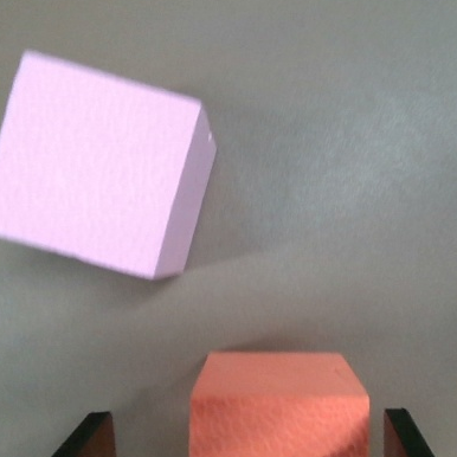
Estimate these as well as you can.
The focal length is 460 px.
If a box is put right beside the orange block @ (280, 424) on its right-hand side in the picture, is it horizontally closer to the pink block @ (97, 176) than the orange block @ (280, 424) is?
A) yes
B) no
B)
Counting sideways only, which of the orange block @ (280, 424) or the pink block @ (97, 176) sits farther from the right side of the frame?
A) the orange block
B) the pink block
B)
